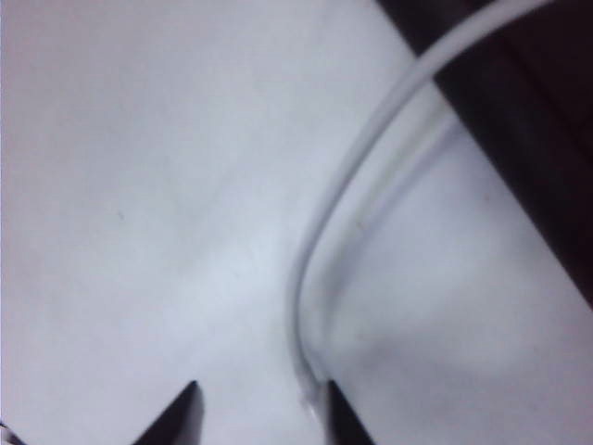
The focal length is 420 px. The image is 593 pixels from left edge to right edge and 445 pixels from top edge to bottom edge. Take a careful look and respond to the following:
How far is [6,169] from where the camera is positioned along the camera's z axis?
155 millimetres

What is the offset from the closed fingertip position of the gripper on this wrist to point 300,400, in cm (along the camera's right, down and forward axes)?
(0.9, 1.9, 3.7)

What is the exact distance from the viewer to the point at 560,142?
8.3cm

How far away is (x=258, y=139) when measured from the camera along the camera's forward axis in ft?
0.40

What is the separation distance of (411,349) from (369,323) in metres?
0.01

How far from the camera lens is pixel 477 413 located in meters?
0.12

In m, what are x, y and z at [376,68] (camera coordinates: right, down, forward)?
(0.019, -0.039, 0.109)

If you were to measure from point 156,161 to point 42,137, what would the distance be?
1.85 inches

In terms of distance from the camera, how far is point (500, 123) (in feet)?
0.28

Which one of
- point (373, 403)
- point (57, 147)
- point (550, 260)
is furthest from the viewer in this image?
point (57, 147)

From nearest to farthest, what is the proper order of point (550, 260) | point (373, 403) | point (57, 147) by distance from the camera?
point (550, 260)
point (373, 403)
point (57, 147)

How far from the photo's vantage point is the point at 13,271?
16.2cm

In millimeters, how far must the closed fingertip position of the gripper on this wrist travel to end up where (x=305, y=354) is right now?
35

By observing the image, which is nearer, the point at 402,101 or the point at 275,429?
the point at 402,101

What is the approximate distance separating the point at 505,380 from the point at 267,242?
0.07 metres

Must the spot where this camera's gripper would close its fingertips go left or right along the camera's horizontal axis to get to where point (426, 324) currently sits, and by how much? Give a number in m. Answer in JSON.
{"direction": "right", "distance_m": 0.043}

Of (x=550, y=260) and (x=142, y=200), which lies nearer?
(x=550, y=260)

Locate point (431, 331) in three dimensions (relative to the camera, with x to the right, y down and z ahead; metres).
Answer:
(0.036, 0.030, 0.116)

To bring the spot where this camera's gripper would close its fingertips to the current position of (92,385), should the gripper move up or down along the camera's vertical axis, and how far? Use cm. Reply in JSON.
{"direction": "down", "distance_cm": 2.4}

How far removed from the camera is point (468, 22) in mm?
87

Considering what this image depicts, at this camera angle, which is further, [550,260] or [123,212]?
[123,212]

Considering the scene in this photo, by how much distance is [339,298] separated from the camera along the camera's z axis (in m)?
0.12

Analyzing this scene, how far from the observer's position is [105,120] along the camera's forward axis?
13.8 centimetres

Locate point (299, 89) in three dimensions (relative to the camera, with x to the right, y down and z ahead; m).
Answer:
(-0.001, -0.036, 0.116)

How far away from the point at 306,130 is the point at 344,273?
42 millimetres

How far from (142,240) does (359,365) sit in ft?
0.27

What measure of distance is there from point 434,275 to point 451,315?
0.01m
